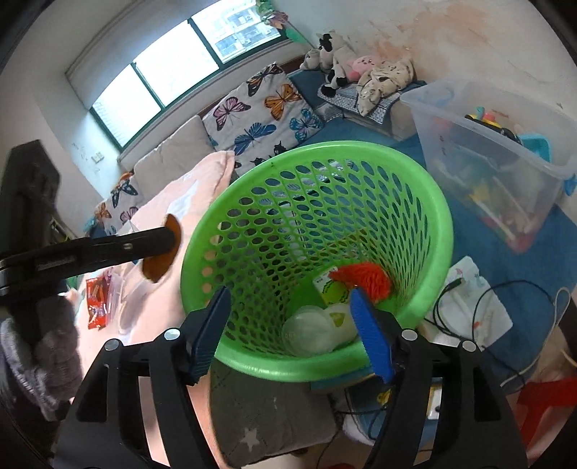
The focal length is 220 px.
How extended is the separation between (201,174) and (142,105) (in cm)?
203.2

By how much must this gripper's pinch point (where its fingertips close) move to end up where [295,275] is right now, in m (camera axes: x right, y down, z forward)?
(0.007, 0.042, 0.273)

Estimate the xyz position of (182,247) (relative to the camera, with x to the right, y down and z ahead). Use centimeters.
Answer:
(-15.5, 2.2, 29.1)

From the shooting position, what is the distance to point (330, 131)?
3.559ft

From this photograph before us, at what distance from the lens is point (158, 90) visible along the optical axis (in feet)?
5.088

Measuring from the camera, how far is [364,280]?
13.12 inches

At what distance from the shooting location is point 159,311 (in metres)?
0.223

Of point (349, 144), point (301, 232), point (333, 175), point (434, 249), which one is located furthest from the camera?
point (301, 232)

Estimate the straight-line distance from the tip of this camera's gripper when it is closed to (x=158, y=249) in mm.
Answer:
100

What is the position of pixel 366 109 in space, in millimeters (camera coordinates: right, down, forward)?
(302, -490, 748)

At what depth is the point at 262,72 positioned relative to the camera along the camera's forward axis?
100.3cm

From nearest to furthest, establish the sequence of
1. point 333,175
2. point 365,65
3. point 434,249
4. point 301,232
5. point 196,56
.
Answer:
point 434,249 < point 333,175 < point 301,232 < point 365,65 < point 196,56

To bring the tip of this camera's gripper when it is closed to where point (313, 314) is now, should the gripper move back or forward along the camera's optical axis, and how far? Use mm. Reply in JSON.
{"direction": "forward", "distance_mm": 149}

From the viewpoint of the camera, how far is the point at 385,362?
6.4 cm

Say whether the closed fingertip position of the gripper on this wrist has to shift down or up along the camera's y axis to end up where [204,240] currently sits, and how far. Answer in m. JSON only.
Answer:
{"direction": "up", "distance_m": 0.027}

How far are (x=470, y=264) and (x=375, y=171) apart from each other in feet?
1.035

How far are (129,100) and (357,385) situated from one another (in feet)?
8.784

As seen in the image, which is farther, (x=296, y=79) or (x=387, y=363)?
(x=296, y=79)

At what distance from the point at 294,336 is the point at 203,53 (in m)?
2.307

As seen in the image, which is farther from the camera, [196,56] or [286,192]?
[196,56]

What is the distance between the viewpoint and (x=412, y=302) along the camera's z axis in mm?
116

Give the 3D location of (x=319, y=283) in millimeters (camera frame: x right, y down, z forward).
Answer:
(50, 88, 379)

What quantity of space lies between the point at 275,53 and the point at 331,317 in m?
2.072

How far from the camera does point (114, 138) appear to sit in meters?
1.658

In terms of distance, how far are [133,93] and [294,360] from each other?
2.560 meters

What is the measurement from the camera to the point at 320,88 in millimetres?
1115

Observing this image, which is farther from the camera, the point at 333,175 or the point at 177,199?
the point at 177,199
